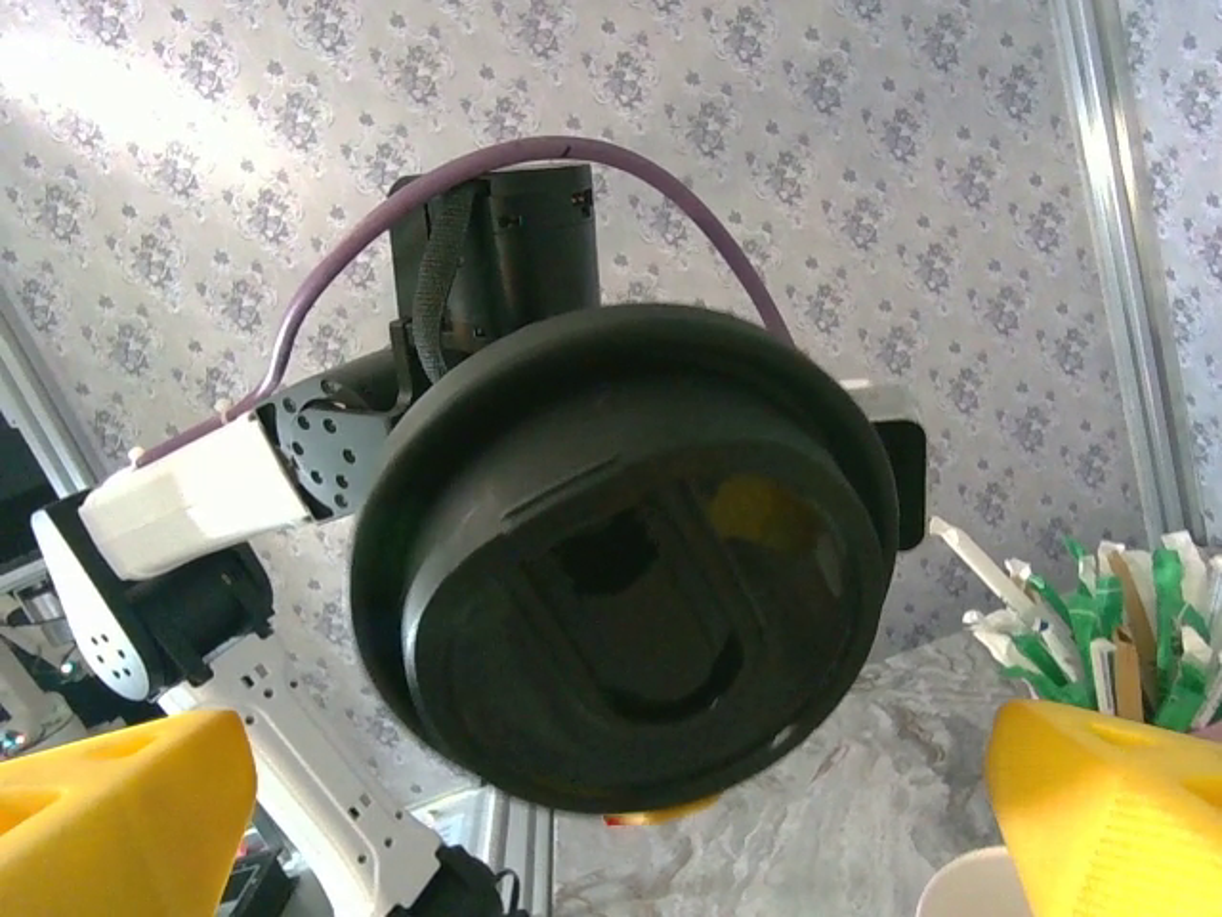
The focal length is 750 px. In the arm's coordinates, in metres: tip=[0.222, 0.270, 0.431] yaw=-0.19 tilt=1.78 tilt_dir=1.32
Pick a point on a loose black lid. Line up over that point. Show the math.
Loose black lid: pixel (621, 554)
Going straight down, the gripper lands at: (621, 741)
Error right in the image ≈ 0.007 m
Error up in the image ≈ 0.008 m
Image right, in the arm's axes = (cos(yaw), sin(yaw)) = (cos(-0.19), sin(-0.19)) = (0.982, -0.189)
Image up, in the arm's axes = (-sin(yaw), cos(yaw)) = (0.189, 0.982)
Move = error right × image right + error up × image up = 0.007 × (0.982, -0.189) + 0.008 × (0.189, 0.982) = (0.008, 0.007) m
New position = tip + move = (0.222, 0.270) + (0.008, 0.007) = (0.230, 0.277) m
Length of the move = √(0.008² + 0.007²) = 0.011 m
Already lined up (within 0.02 m)? 0.011 < 0.02, so yes
